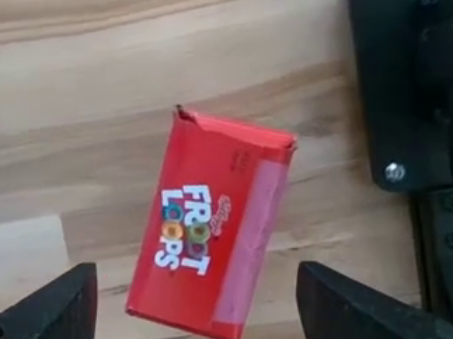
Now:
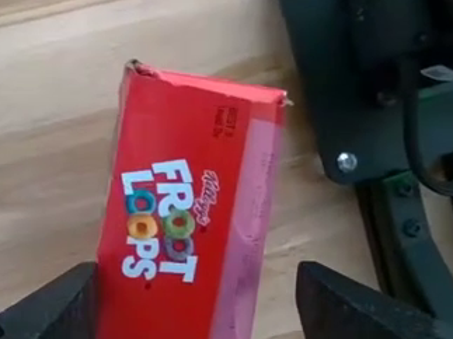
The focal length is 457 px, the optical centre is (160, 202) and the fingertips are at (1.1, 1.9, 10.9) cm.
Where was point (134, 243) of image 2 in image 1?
[165, 242]
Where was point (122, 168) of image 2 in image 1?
[163, 186]
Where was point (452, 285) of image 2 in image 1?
out of view
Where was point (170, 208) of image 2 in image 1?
[193, 219]
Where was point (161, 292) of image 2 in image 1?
[181, 279]
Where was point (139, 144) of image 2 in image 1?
[176, 170]
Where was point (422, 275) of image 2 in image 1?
[452, 284]
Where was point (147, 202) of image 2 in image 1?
[178, 213]
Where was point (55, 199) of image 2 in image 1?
[131, 177]
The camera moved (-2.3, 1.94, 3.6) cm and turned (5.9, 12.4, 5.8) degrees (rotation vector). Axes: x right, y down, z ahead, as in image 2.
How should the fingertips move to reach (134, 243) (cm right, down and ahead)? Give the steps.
In image 1: (165, 242)
Lens distortion: small
Corrected for the turn = (165, 242) rotated by (-5.9, -12.4, -5.8) degrees = (71, 296)
Parallax in x = 71 - 134 = -63 px
Pixels from centre = 71 - 160 = -89 px
Depth = (focal length × move right - pixels from centre × move ahead) / parallax = (457 × (-2.3) - (-89) × 3.6) / (-63) = (-1051.1 - (-320.4)) / (-63) = -730.7 / (-63) = 11.6 cm
Right of the camera = (x - centre x) × depth / focal length = (134 - 160) × 11.6 / 457 = -0.7 cm
Down from the camera = (y - centre y) × depth / focal length = (243 - 202) × 11.6 / 457 = 1.0 cm
From the fingertips = (right, down, depth) - fingertips = (-0.7, 1.0, 11.6) - (1.1, 1.9, 10.9) = (-1.8, -0.9, 0.7) cm
If I closed now, would that point be between the fingertips? maybe
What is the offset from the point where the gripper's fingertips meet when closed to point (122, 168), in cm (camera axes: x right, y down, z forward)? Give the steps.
In image 1: (163, 186)
Lens distortion: small
Corrected for the turn = (163, 186) rotated by (-5.9, -12.4, -5.8) degrees = (63, 238)
Parallax in y = 238 - 168 = 70 px
Pixels from centre = 238 - 202 = 36 px
Depth = (focal length × move down - pixels from centre × move ahead) / parallax = (457 × 1.94 - 36 × 3.6) / 70 = (886.58 - 129.6) / 70 = 756.98 / 70 = 10.8 cm
Right of the camera = (x - centre x) × depth / focal length = (122 - 160) × 10.8 / 457 = -0.9 cm
Down from the camera = (y - centre y) × depth / focal length = (168 - 202) × 10.8 / 457 = -0.8 cm
From the fingertips = (right, down, depth) - fingertips = (-0.9, -0.8, 10.8) - (1.1, 1.9, 10.9) = (-2.0, -2.7, -0.1) cm
If I closed now, would that point be between the fingertips? no
